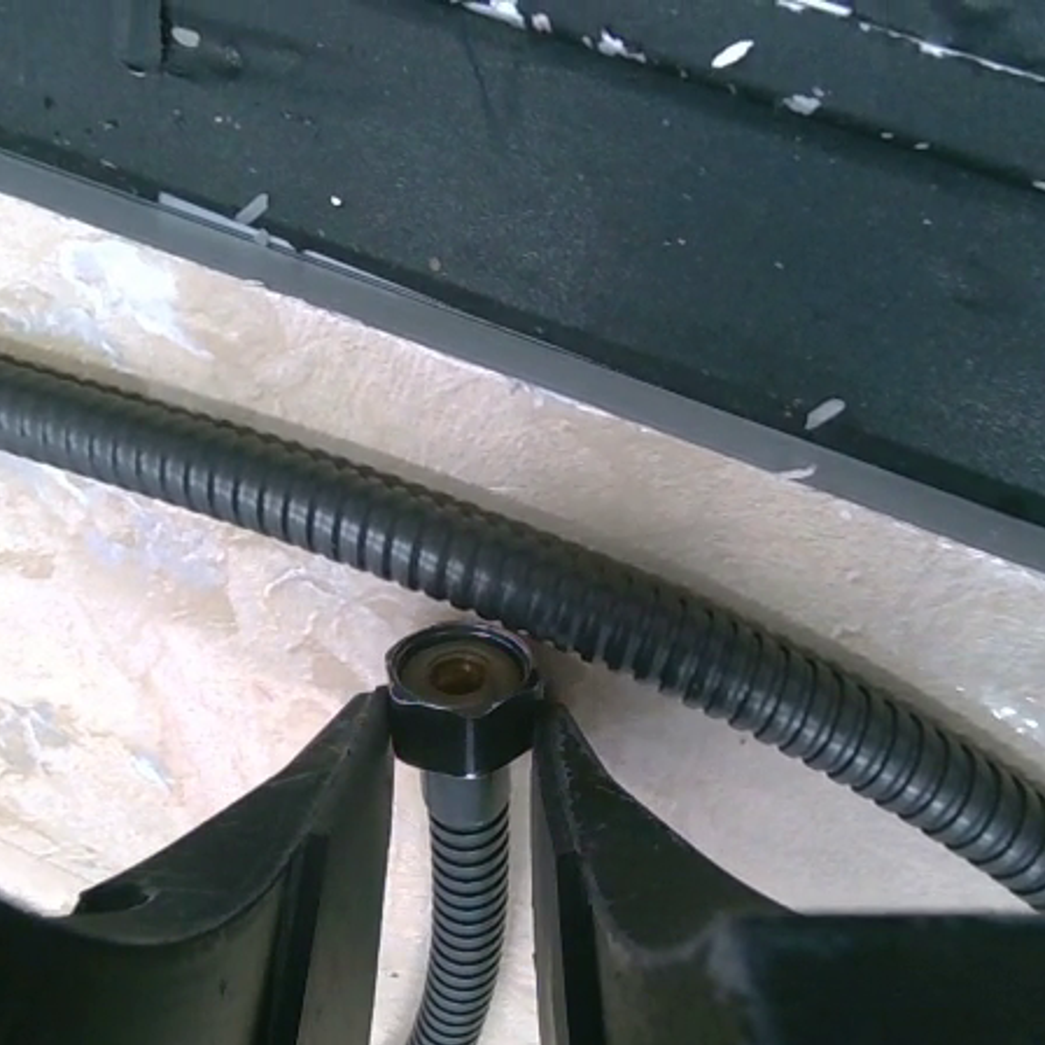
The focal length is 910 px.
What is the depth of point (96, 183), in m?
0.133
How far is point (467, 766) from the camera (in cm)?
13.3
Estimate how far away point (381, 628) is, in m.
0.153
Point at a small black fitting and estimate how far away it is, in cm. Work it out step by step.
Pixel: (465, 682)
Edges: (390, 699), (539, 699)
Apparent span = 539 - 390 = 149 px
Actual span ~ 2.2 cm
Depth = focal length * actual span / apparent span = 910 * 2.2 / 149 = 13.4 cm
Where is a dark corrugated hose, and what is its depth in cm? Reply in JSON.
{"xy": [558, 593], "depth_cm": 12.8}
